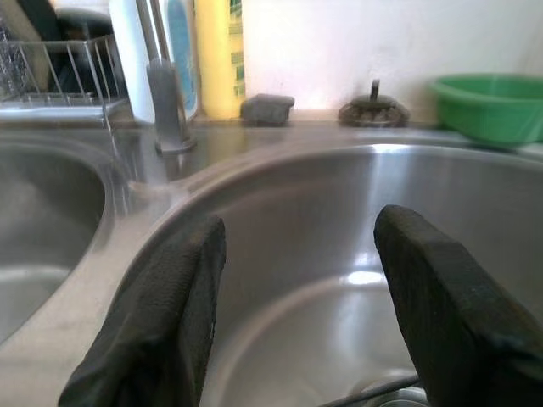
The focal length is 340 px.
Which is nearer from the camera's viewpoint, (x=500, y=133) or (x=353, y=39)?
(x=500, y=133)

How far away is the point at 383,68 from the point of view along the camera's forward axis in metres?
0.41

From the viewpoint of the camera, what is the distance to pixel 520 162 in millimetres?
309

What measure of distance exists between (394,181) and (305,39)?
195mm

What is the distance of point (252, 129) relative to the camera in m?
0.38

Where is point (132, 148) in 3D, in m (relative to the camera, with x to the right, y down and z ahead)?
(-0.135, -0.052, 0.335)

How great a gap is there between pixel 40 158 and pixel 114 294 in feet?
0.80

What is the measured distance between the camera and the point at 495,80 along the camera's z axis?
396 millimetres

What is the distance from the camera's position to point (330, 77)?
415 mm

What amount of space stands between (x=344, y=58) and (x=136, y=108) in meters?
0.25

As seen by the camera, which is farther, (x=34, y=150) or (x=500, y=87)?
(x=500, y=87)

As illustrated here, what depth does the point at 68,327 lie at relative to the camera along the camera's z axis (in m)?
0.15

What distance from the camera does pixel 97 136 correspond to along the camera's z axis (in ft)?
1.18

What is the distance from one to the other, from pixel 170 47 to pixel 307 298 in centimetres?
28.8

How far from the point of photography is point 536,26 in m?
0.38

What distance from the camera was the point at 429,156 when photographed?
33.1 cm

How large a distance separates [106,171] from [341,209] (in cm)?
22.4

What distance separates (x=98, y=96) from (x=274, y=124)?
19.7 cm

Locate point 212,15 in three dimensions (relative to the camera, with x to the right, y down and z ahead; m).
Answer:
(-0.058, -0.186, 0.341)

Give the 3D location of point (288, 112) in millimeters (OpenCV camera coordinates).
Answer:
(21, -104, 399)

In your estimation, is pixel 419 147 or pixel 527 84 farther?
pixel 527 84
